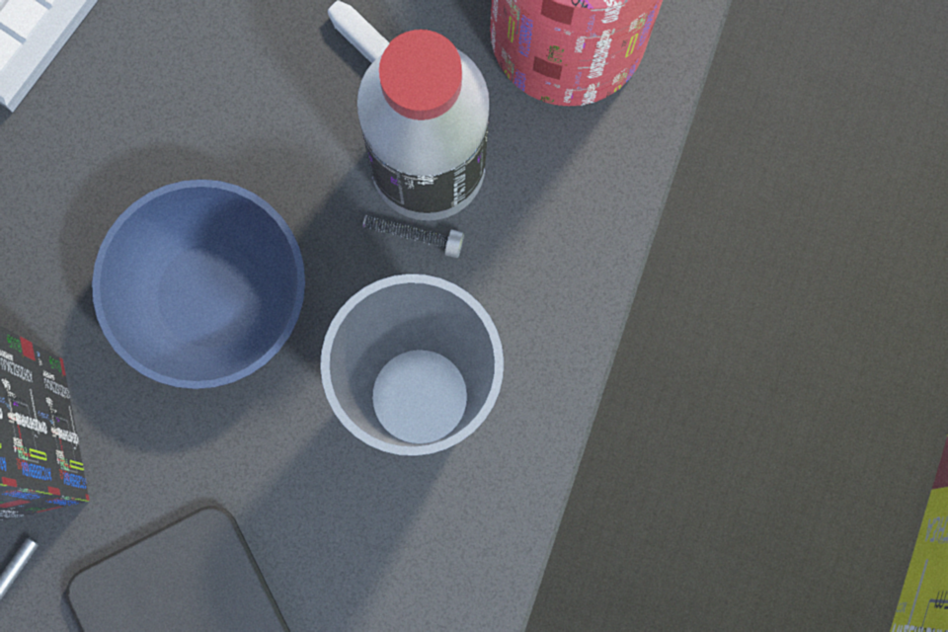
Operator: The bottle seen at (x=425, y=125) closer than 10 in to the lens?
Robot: Nope
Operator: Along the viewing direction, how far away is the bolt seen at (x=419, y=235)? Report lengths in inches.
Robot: 27 in
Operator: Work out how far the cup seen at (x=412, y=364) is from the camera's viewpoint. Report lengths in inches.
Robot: 27 in
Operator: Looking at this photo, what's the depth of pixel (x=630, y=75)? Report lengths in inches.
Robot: 28 in
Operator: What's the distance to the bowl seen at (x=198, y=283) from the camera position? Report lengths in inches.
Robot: 27 in
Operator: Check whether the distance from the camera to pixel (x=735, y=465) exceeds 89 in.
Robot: Nope
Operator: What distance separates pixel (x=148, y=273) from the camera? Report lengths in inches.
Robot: 27 in
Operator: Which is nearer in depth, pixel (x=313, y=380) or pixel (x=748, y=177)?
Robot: Pixel (x=313, y=380)
